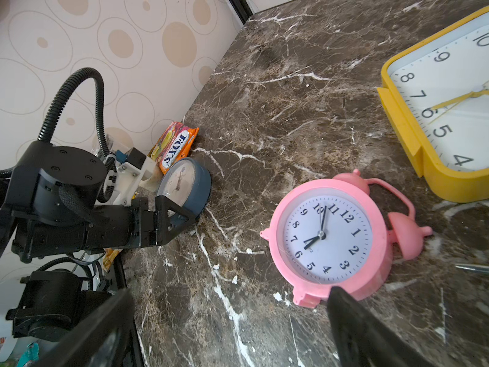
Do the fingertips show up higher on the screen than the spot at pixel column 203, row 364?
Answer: Yes.
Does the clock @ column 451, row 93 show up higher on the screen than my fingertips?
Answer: Yes.
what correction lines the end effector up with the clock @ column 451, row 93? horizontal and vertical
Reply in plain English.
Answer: Centering the claw on the clock @ column 451, row 93 means moving it 0.196 m right and 0.072 m up.
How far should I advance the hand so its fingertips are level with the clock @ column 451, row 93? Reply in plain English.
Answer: In the pointing direction, the distance still to close between the jaws and the clock @ column 451, row 93 is 0.134 m.
